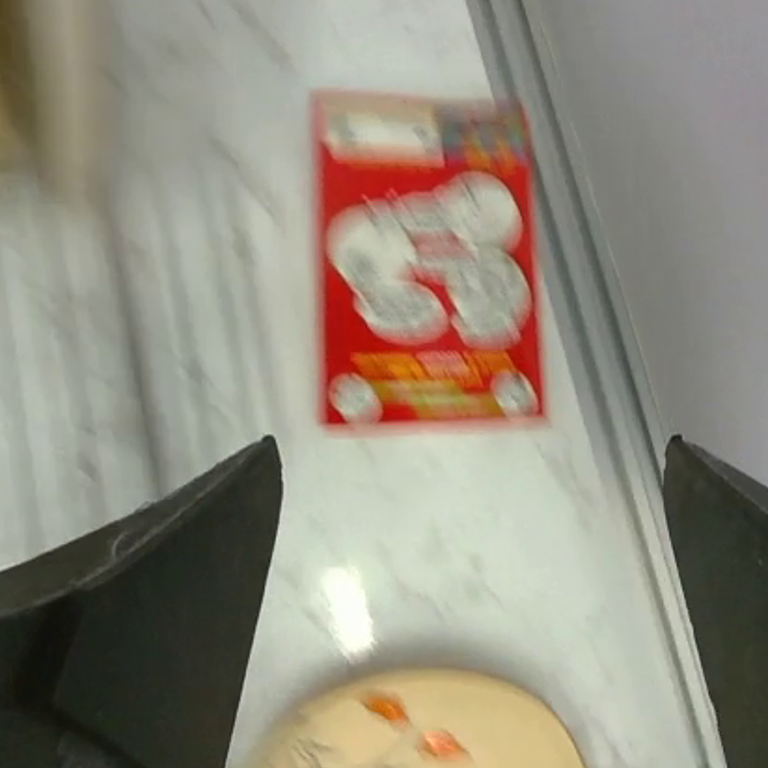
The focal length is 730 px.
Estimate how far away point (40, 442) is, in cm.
37.5
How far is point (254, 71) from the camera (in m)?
0.44
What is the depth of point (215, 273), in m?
0.41
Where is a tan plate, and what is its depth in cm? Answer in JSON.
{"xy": [411, 754], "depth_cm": 38.6}
